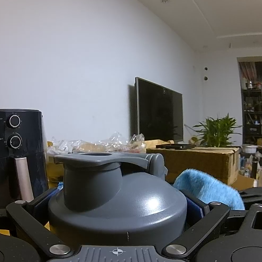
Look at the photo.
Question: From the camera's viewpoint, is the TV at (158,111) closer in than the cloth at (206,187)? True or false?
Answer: false

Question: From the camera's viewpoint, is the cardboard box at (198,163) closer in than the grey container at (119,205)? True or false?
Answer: false

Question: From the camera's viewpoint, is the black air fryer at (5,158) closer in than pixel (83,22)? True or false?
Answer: true

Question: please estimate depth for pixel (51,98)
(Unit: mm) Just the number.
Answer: 1070

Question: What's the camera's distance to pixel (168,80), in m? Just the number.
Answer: 2.296

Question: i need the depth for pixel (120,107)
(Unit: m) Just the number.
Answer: 1.577

